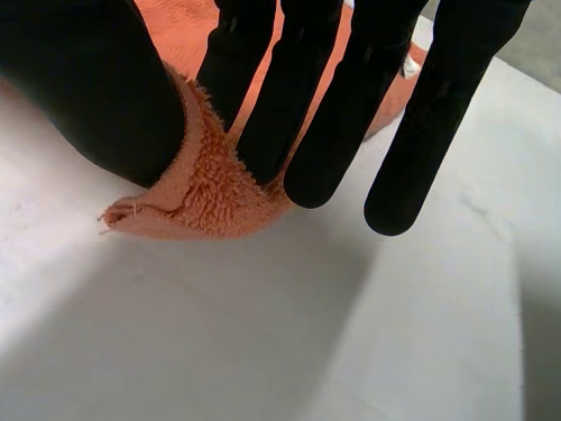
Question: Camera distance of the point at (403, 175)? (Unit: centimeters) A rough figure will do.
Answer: That's 12 cm.

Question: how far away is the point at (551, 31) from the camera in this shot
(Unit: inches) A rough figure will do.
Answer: 21 in.

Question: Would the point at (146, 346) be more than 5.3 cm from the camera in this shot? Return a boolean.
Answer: True

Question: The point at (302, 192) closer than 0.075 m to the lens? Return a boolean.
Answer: False

